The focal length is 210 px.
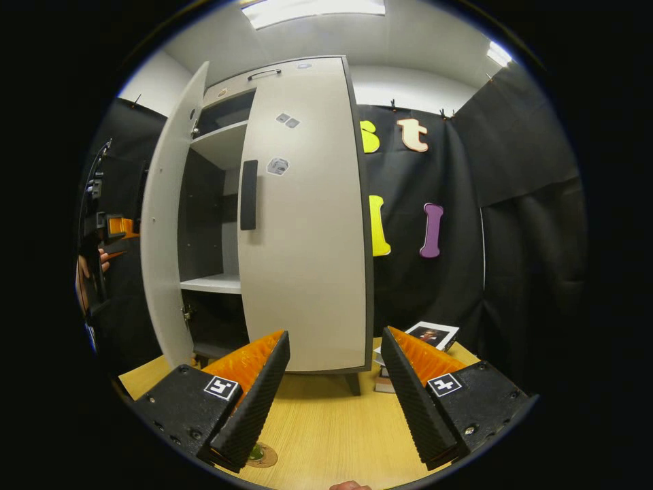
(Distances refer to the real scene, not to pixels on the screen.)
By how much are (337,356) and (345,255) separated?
225 millimetres

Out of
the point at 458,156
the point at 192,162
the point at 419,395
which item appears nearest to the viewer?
the point at 419,395

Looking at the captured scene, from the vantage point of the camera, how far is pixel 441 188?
2.676 feet

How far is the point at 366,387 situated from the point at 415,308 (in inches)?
21.57

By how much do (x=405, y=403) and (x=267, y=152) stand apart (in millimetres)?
433

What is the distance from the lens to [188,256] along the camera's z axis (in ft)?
1.70

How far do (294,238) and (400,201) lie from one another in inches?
24.60

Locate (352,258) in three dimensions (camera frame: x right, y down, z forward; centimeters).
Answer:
(4.4, 2.5, 34.9)

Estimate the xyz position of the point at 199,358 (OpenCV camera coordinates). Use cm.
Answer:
(-40.6, 39.3, 44.4)

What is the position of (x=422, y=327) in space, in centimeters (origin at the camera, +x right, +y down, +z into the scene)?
(29.1, 27.8, 52.5)

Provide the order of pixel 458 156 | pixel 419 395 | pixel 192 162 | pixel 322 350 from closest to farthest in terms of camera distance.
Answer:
pixel 419 395
pixel 322 350
pixel 192 162
pixel 458 156

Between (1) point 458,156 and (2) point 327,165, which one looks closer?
(2) point 327,165

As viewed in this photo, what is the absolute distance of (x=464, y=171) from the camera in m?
0.81

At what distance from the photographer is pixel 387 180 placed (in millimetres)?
803

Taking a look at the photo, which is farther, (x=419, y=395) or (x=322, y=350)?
(x=322, y=350)

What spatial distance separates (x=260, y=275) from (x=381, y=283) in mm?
607

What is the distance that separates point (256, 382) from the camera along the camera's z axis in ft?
0.25

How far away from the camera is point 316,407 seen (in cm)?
31.5

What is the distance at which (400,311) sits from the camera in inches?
32.83

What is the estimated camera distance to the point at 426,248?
0.82 metres

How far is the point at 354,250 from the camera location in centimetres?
34.9

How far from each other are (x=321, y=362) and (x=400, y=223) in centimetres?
67.6

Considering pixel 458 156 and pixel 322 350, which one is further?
pixel 458 156
